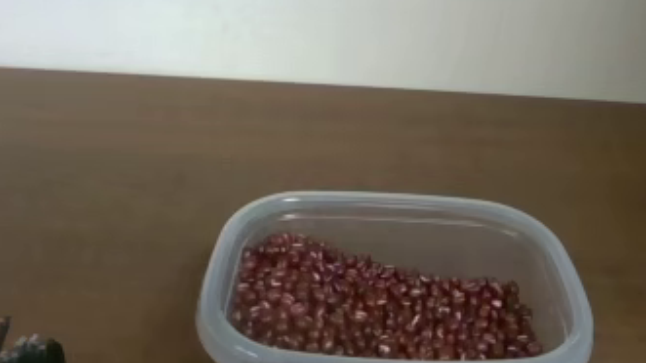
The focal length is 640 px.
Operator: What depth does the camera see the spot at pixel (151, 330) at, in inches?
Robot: 13.7 inches.
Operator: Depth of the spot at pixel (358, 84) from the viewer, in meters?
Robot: 0.636 meters.
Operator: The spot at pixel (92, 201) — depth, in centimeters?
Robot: 44.8 centimeters.
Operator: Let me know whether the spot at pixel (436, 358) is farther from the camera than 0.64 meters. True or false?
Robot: False.
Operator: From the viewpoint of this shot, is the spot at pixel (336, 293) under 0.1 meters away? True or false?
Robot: False.
